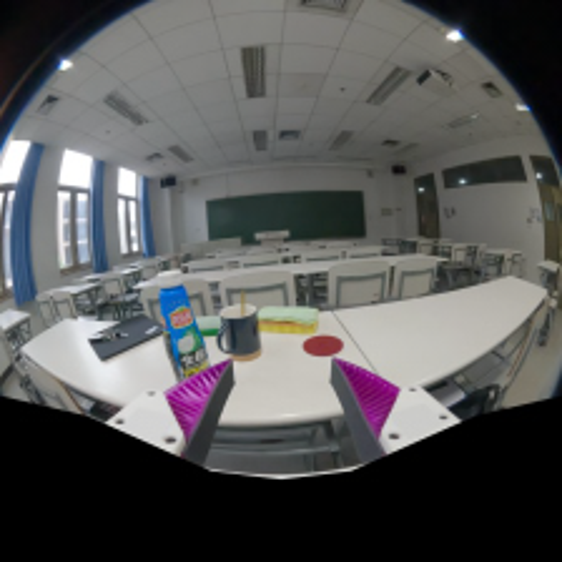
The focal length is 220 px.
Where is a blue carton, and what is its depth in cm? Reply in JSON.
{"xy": [179, 324], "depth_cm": 27.1}
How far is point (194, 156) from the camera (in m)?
4.176
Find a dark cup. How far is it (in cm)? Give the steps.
Pixel: (242, 329)
Opposite edges: (219, 331), (259, 331)
Span in pixels = 259 - 219 = 40 px
Physical span ≈ 7.8 cm
Depth = focal length × physical span / span in pixels = 220 × 7.8 / 40 = 42.9 cm
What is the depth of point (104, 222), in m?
2.943
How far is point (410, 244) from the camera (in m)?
4.004
